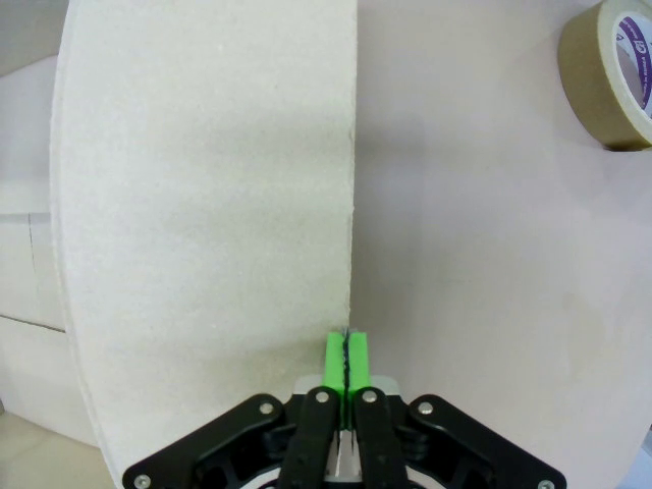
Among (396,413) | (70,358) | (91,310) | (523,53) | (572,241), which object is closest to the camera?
(396,413)

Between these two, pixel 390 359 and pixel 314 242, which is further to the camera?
pixel 390 359

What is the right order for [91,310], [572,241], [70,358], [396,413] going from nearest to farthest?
[396,413]
[91,310]
[572,241]
[70,358]

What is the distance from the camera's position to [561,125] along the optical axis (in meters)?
0.20

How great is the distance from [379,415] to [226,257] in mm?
75

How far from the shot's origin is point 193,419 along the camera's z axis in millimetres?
140

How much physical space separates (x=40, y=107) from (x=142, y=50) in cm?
18.6

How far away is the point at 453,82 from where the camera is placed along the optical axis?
0.20 m

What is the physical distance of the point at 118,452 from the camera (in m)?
0.14

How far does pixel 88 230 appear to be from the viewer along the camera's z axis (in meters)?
0.12

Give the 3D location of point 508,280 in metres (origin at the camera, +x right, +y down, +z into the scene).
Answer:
(0.122, 0.018, 0.222)

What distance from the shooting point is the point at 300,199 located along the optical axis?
0.420ft

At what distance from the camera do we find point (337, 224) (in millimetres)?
132

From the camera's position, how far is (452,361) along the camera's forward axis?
23.4 centimetres

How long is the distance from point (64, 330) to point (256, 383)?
0.21 metres

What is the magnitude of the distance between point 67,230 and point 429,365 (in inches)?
8.88

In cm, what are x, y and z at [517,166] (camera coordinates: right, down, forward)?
(12.3, -5.6, 20.8)

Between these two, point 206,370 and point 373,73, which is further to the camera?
point 373,73

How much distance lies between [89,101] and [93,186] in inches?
1.31

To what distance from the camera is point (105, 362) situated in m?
0.13

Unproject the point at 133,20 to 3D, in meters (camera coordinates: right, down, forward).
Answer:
(-0.070, -0.085, 0.101)

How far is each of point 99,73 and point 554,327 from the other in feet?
1.00
